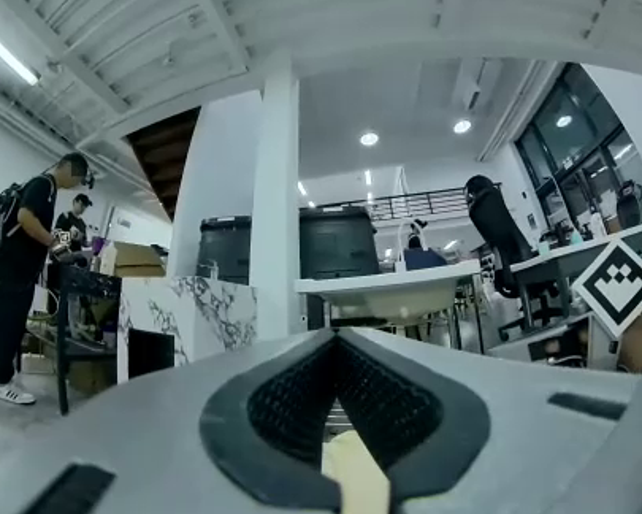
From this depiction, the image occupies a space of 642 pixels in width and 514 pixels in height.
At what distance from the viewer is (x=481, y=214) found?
1.473 meters

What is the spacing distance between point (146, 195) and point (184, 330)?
4.489 m

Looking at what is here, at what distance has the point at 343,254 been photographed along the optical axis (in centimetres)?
155.6

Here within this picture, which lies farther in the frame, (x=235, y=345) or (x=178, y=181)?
(x=178, y=181)

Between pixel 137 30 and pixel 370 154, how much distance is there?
22.793ft

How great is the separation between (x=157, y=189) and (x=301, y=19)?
2.893m

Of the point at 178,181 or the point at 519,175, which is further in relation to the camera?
the point at 519,175

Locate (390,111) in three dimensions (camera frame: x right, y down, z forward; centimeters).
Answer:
(184.6, -377.7, 538.0)

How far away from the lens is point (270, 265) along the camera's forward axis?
49.68 inches

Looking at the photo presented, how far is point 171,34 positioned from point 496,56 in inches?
121.47

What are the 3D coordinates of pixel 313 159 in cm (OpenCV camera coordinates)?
(-27.5, -315.1, 730.3)

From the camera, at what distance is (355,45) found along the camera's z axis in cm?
150.4

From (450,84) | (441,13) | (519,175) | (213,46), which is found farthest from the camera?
(519,175)

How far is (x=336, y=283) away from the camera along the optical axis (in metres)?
0.902

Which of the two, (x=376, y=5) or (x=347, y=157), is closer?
(x=376, y=5)

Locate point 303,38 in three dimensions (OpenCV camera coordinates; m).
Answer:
(-0.181, -1.942, 1.605)

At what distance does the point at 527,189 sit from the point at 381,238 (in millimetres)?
4703

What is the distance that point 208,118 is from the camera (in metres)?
2.006

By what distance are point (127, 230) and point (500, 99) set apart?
9377 mm

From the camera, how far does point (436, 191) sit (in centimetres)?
699.9

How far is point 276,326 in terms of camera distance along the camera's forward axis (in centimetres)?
119.6

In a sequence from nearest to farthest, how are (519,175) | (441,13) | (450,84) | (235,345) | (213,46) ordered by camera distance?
(235,345) < (441,13) < (213,46) < (450,84) < (519,175)

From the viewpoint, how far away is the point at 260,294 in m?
1.242
